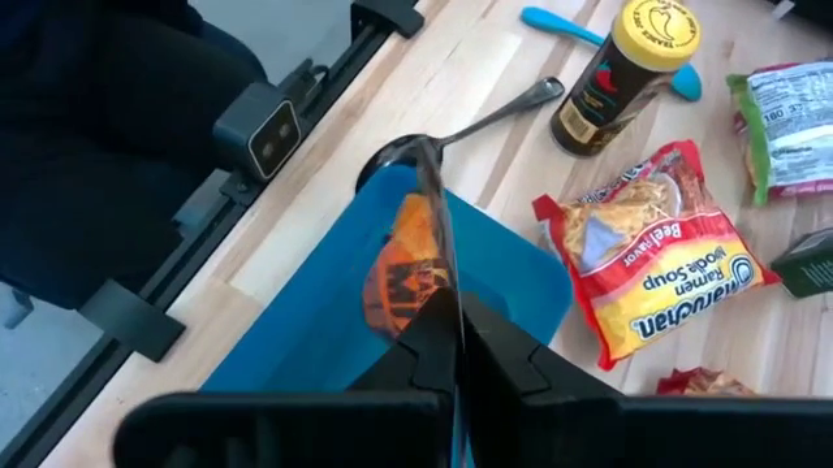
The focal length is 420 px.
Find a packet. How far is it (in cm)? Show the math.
Position in the image: (646, 241)
Endpoints: (614, 181), (687, 319)
Span in the image = sqrt((687 - 614)^2 + (319 - 181)^2) = 156 px
Physical span: about 10.5 cm
Distance from the camera = focal length * physical span / span in the image = 420 * 10.5 / 156 = 28.3 cm
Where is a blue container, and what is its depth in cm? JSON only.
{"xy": [307, 349], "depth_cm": 26.0}
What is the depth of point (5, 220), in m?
0.456
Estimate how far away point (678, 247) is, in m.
0.268
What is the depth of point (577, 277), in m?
0.269
